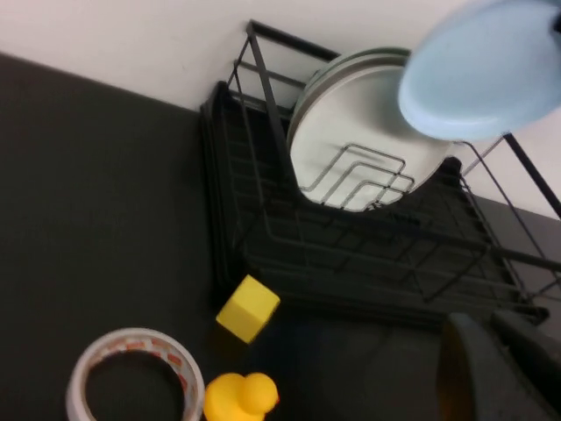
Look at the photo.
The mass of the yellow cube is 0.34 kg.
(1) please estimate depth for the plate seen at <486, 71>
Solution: Around 0.513 meters
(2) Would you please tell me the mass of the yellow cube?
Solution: The yellow cube has a mass of 0.34 kg.
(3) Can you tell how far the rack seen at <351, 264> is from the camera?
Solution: Around 0.590 meters
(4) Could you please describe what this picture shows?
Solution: A black wire dish rack holding white plates stands on a dark surface, with a light blue dish held above it and a roll of tape, a yellow block and a yellow rubber duck in front.
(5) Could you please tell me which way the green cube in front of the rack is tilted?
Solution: The cube in front of the rack is yellow, not green.
